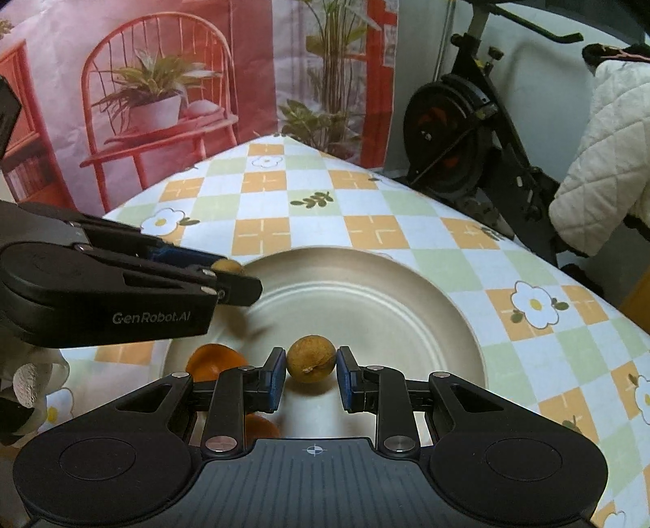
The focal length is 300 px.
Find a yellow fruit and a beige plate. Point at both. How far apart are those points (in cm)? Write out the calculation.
Yellow fruit: pixel (312, 354), depth: about 14.6 cm
Beige plate: pixel (360, 299), depth: about 22.2 cm
Gap across the image: about 4.2 cm
Depth gap = 22.2 - 14.6 = 7.6 cm
Straight-line distance = sqrt(gap across the image^2 + depth gap^2) = sqrt(4.2^2 + 7.6^2) = 8.7 cm
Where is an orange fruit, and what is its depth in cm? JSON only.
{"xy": [213, 358], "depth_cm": 15.8}
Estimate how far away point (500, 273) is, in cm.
25.3
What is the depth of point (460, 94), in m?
0.797
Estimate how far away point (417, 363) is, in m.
0.186
